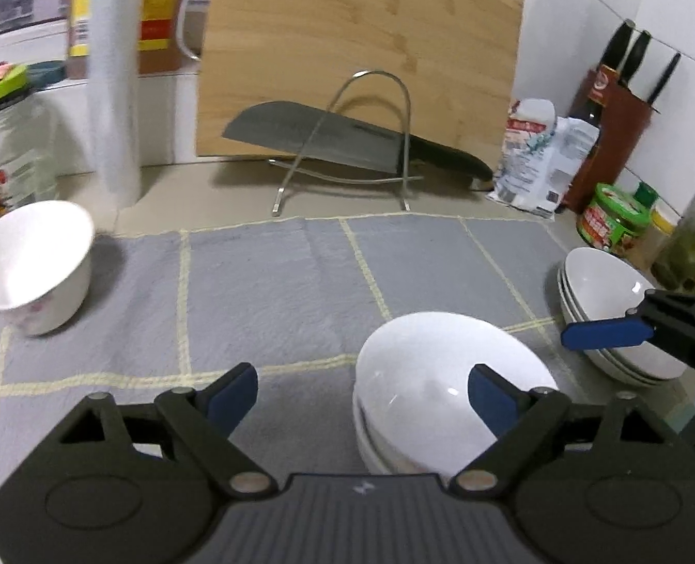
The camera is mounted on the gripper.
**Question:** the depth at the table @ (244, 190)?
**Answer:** Around 38.8 centimetres.

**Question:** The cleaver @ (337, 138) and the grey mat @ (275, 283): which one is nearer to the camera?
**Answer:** The grey mat.

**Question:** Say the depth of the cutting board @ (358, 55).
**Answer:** I'd say 32.5 centimetres.

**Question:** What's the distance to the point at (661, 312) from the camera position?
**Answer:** Roughly 16.5 centimetres.

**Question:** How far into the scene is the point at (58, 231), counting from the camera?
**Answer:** Around 23.6 centimetres.

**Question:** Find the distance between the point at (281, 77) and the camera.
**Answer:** About 31.0 centimetres from the camera.

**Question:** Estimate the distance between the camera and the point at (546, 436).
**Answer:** 7.0 centimetres or so.

